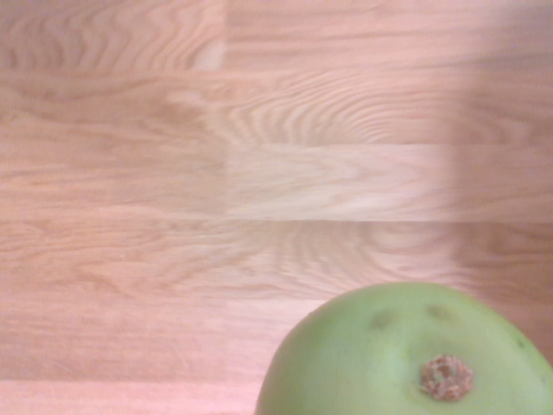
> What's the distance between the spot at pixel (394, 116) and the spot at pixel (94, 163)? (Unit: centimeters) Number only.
19.8
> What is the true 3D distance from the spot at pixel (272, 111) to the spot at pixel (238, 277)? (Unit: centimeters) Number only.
11.1
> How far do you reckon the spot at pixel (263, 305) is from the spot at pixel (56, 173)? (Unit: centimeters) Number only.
16.1
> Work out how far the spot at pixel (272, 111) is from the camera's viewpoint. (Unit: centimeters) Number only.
34.7
